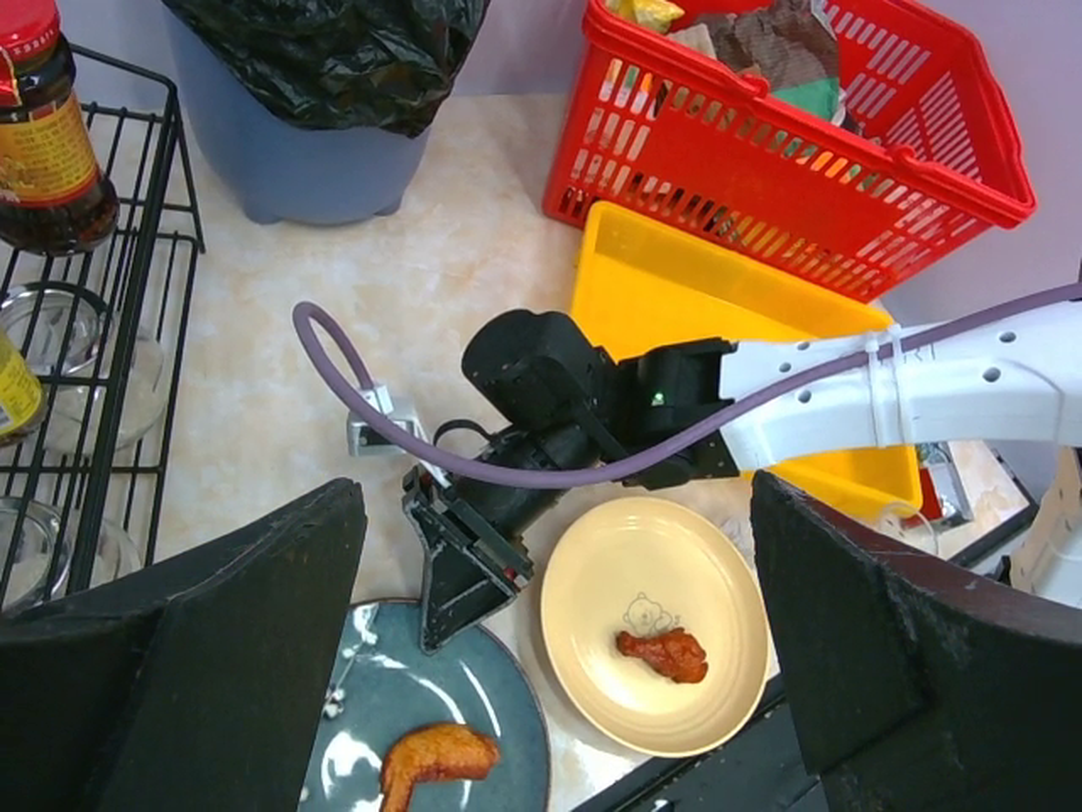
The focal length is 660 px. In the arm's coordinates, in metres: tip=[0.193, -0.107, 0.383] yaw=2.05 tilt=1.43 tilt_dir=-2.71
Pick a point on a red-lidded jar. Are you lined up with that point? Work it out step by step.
Red-lidded jar: at (58, 202)
Going straight down, the gripper lands at: (387, 705)
Gap right in the picture ≈ -0.219 m
Gap up in the picture ≈ 0.209 m
Picture right, in the arm's axes = (cos(yaw), sin(yaw)) = (cos(2.05), sin(2.05)) = (-0.461, 0.887)
Picture up, in the arm's axes = (-sin(yaw), cos(yaw)) = (-0.887, -0.461)
Move = gap right × picture right + gap up × picture up = -0.219 × (-0.461, 0.887) + 0.209 × (-0.887, -0.461) = (-0.084, -0.291) m
Goal = tip + move = (0.193, -0.107) + (-0.084, -0.291) = (0.109, -0.398) m
Length of the move = √((-0.084)² + (-0.291)²) = 0.303 m
Lined up (within 0.02 m)? 0.303 ≥ 0.02, so no
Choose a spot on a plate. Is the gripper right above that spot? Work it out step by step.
Plate: at (644, 567)
Going straight down, the gripper lands at: (387, 705)
Gap right in the picture ≈ 0.199 m
Gap up in the picture ≈ 0.118 m
Picture right, in the arm's axes = (cos(yaw), sin(yaw)) = (cos(2.05), sin(2.05)) = (-0.461, 0.887)
Picture up, in the arm's axes = (-sin(yaw), cos(yaw)) = (-0.887, -0.461)
Move = gap right × picture right + gap up × picture up = 0.199 × (-0.461, 0.887) + 0.118 × (-0.887, -0.461) = (-0.196, 0.122) m
Goal = tip + move = (0.193, -0.107) + (-0.196, 0.122) = (-0.003, 0.015) m
Length of the move = √((-0.196)² + 0.122²) = 0.231 m
Lined up (within 0.02 m)? 0.231 ≥ 0.02, so no
